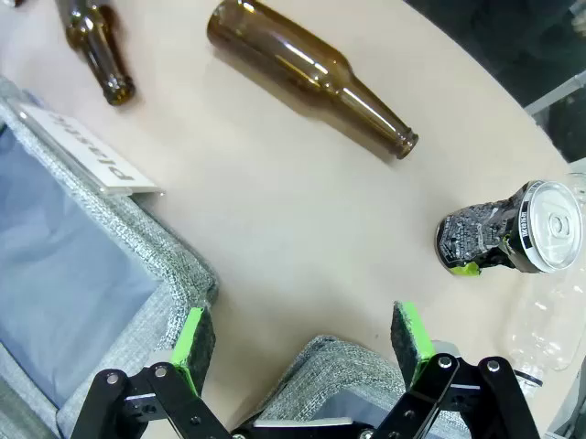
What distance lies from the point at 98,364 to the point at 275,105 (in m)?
0.259

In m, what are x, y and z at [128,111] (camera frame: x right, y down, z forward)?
(-0.143, -0.099, 0.251)

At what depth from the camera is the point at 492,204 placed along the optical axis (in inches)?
8.76

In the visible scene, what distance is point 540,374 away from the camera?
275 millimetres

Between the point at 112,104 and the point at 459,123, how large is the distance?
1.055 feet

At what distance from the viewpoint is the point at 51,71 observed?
9.57 inches

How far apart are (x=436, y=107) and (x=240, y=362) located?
294 millimetres

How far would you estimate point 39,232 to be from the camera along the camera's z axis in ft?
0.718

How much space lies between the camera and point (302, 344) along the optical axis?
0.248 meters

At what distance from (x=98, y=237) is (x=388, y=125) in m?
0.240

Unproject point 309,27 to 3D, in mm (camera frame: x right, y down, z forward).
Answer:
(16, -195, 286)

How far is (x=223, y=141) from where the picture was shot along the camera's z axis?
0.851 ft

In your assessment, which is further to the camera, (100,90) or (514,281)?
(514,281)

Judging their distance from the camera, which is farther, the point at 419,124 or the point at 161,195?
the point at 419,124

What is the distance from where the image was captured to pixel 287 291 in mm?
251

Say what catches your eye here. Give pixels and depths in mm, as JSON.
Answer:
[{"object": "black can", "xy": [499, 240], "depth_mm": 189}]

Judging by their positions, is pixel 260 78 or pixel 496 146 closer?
pixel 260 78

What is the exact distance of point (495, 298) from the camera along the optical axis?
0.278 meters
